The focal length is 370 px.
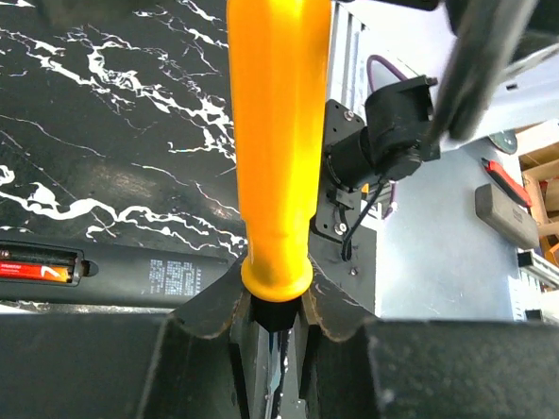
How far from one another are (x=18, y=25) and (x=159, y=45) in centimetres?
12.1

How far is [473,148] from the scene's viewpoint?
0.73 m

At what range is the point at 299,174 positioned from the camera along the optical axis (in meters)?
0.08

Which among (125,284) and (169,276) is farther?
(169,276)

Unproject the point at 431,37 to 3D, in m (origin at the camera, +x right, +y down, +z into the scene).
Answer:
(0.270, -0.305, 0.643)

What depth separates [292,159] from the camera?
72 mm

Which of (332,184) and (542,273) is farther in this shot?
(542,273)

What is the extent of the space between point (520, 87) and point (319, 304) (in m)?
0.32

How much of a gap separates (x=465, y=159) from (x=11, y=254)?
2.340 feet

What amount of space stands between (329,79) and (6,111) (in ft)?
1.30

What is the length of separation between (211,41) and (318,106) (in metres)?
0.41

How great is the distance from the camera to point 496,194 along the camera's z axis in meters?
0.65

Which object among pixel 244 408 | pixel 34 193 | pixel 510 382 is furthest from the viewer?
pixel 34 193

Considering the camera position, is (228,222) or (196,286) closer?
(196,286)

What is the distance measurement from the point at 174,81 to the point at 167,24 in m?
0.07

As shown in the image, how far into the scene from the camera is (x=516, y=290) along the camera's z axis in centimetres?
66.0

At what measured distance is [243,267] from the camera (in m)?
0.10

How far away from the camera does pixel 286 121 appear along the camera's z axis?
0.219 feet

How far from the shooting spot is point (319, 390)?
7.0 centimetres

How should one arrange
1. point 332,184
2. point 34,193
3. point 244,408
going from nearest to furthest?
1. point 244,408
2. point 34,193
3. point 332,184

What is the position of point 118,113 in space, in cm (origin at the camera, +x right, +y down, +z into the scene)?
(-14.7, -8.8, 33.6)

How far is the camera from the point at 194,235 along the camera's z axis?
0.34 meters

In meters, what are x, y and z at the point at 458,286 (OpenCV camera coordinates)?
(0.274, 0.118, 0.560)
